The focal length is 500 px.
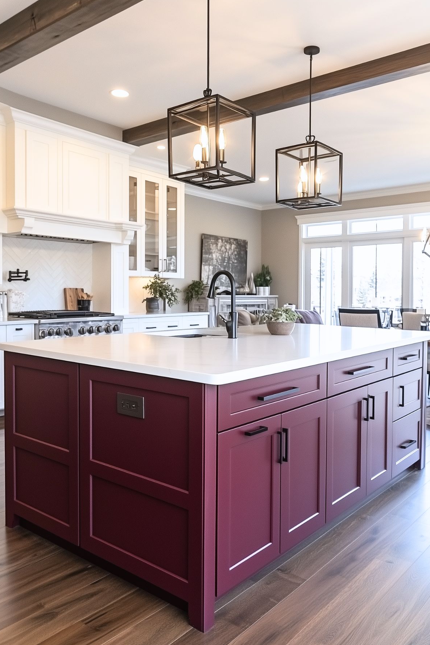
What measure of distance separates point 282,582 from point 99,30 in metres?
3.40

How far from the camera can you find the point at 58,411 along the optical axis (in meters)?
2.18

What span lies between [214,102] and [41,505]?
1.97 m

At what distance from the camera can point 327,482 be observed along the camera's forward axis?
7.57ft

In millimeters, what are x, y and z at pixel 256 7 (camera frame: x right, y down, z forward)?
(254, -1914, 3028)

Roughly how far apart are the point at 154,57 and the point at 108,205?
72.1 inches

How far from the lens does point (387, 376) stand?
2.88 meters

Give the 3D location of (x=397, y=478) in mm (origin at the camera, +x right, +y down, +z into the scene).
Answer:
(1161, 992, 3168)

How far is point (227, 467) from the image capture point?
173cm

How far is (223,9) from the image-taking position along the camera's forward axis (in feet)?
10.0

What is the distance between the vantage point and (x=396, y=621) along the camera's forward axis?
1.74 metres

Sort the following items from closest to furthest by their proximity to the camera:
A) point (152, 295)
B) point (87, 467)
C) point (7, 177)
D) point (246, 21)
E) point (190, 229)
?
point (87, 467) → point (246, 21) → point (7, 177) → point (152, 295) → point (190, 229)

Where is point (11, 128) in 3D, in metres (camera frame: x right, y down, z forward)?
(-1.79, -1.70, 4.37)

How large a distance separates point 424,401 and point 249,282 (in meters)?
5.73

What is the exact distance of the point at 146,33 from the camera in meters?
3.33

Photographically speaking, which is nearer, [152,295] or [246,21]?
[246,21]

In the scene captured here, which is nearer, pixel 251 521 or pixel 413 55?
pixel 251 521

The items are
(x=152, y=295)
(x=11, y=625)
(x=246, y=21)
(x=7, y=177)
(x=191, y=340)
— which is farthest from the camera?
(x=152, y=295)

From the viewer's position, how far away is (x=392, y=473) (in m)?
2.96

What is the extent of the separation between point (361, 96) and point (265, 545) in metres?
3.81

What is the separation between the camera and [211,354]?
2.10m

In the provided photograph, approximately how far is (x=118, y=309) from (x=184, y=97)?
236 cm

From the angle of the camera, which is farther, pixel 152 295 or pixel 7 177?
pixel 152 295
